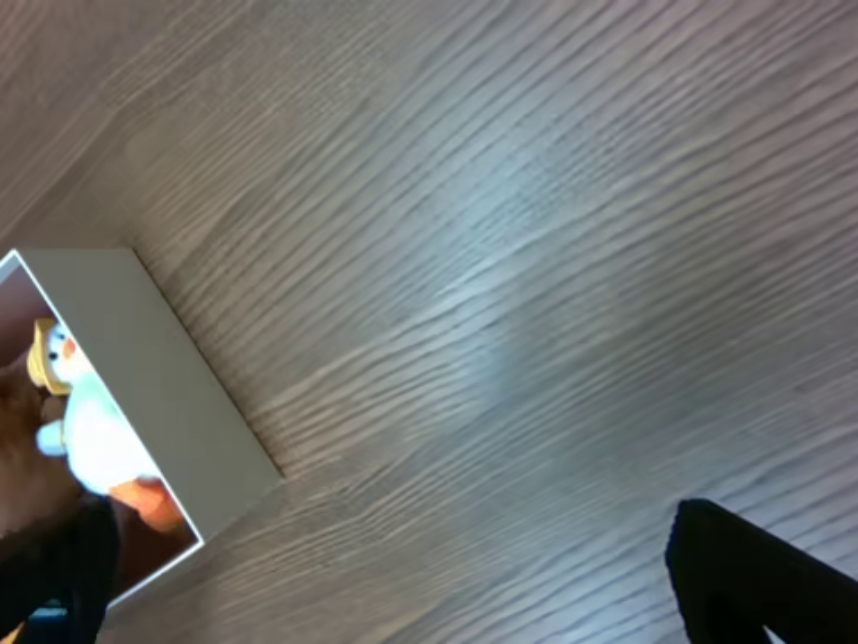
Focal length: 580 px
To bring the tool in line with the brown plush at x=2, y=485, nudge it left.
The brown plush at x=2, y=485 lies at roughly 14.4 in from the camera.
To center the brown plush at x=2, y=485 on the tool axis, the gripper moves 9.6 in left and 7.0 in down.
